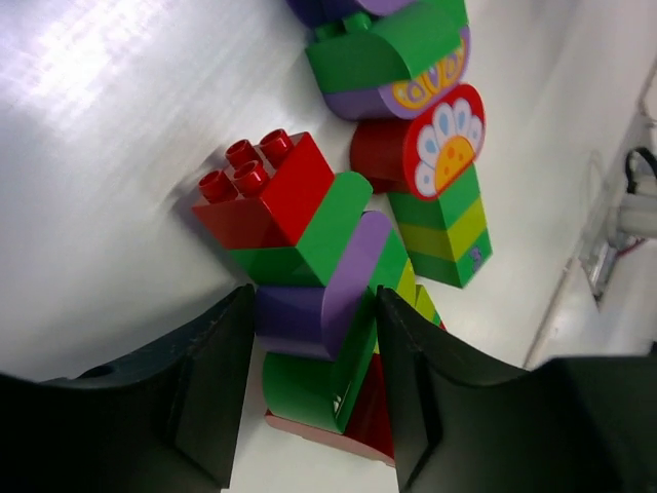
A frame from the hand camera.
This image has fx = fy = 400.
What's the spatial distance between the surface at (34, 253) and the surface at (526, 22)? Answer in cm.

29.3cm

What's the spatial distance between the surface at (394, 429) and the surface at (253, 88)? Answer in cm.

12.0cm

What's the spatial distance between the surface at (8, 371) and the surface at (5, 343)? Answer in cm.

0.8cm

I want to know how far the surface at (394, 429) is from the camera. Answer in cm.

10.5cm

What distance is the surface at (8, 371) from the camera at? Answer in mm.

112mm

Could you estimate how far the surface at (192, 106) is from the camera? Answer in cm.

13.1cm

